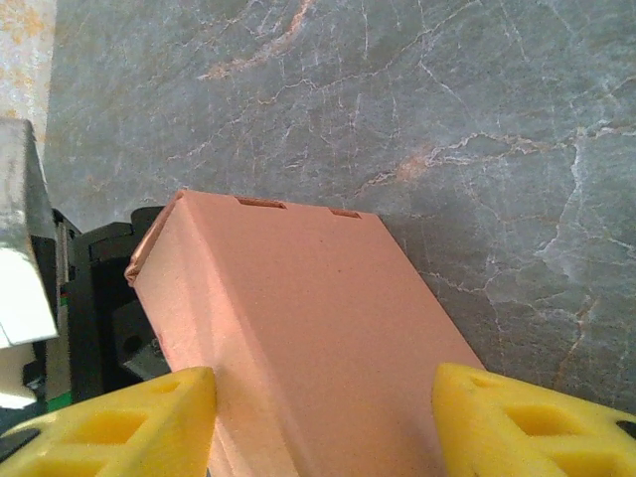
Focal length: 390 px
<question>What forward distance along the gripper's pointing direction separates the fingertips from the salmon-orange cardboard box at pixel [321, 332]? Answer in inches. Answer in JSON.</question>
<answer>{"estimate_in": 0.5}</answer>
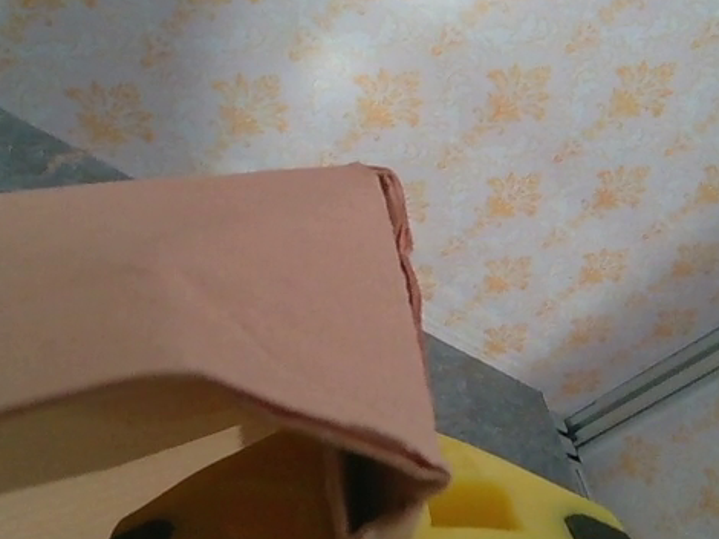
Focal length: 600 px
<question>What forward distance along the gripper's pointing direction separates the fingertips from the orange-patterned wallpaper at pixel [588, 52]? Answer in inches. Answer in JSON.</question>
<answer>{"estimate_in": 14.1}</answer>
